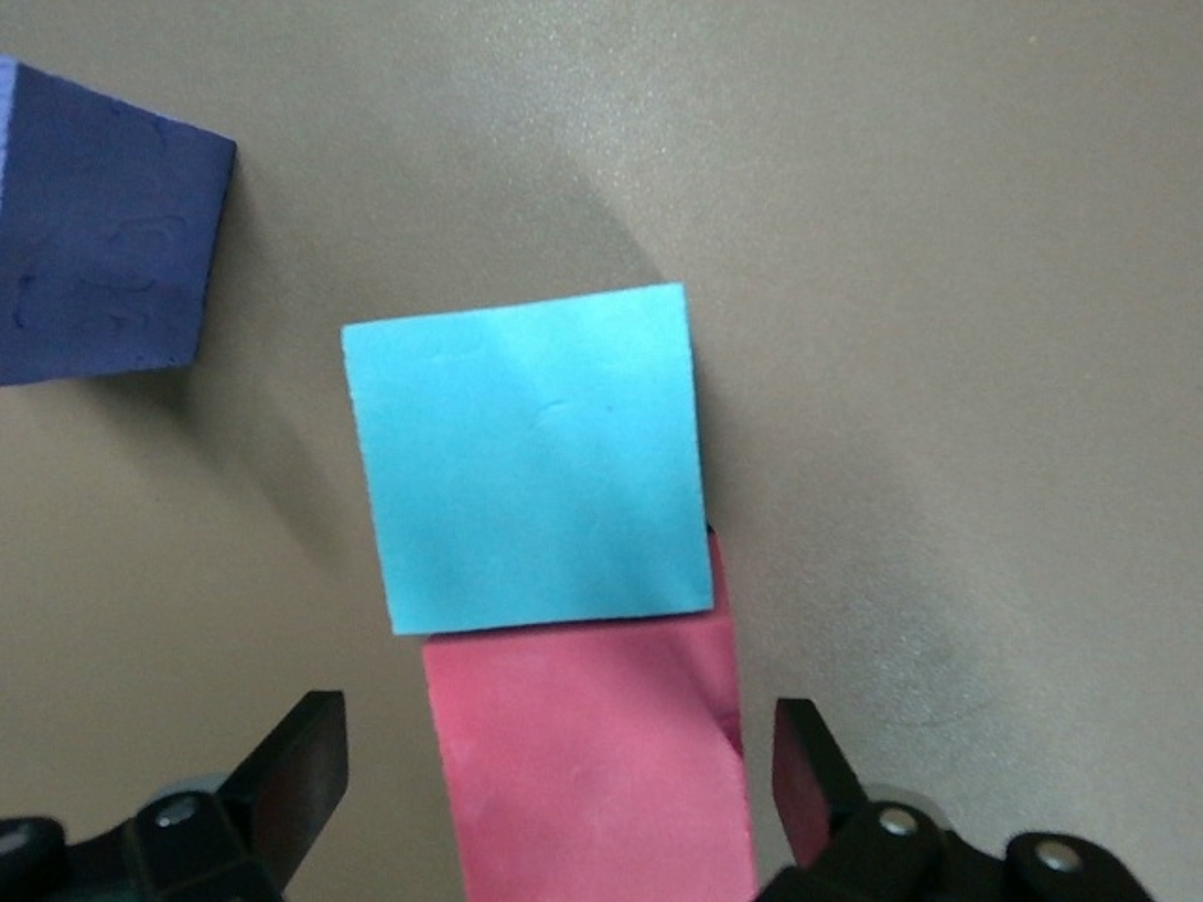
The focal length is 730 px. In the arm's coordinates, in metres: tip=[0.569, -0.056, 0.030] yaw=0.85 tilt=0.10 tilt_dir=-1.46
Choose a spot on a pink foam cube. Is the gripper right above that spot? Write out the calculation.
Pink foam cube: pixel (587, 763)
Where the gripper would land: (561, 734)
Offset right in the picture: about 0.008 m
Offset up in the picture: about 0.006 m, ignoring height (the point only appears below the landing spot because of the viewpoint)
Picture right, in the arm's axes = (cos(yaw), sin(yaw)) = (cos(0.85), sin(0.85)) = (0.660, 0.751)
Picture up, in the arm's axes = (-sin(yaw), cos(yaw)) = (-0.751, 0.660)
Move = offset right * picture right + offset up * picture up = 0.008 * (0.660, 0.751) + 0.006 * (-0.751, 0.660) = (0.001, 0.010) m
New position = tip + move = (0.569, -0.056) + (0.001, 0.010) = (0.570, -0.046) m
Length of the move = sqrt(0.001^2 + 0.010^2) = 0.010 m
Lined up (within 0.02 m)? 0.010 < 0.02, so yes
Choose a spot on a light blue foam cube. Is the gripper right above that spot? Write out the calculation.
Light blue foam cube: pixel (527, 463)
Where the gripper would land: (561, 734)
Offset right in the picture: about -0.001 m
Offset up in the picture: about 0.066 m
Picture right, in the arm's axes = (cos(yaw), sin(yaw)) = (cos(0.85), sin(0.85)) = (0.660, 0.751)
Picture up, in the arm's axes = (-sin(yaw), cos(yaw)) = (-0.751, 0.660)
Move = offset right * picture right + offset up * picture up = -0.001 * (0.660, 0.751) + 0.066 * (-0.751, 0.660) = (-0.050, 0.043) m
New position = tip + move = (0.569, -0.056) + (-0.050, 0.043) = (0.519, -0.013) m
Length of the move = sqrt((-0.050)^2 + 0.043^2) = 0.066 m
Lined up (within 0.02 m)? 0.066 >= 0.02, so no
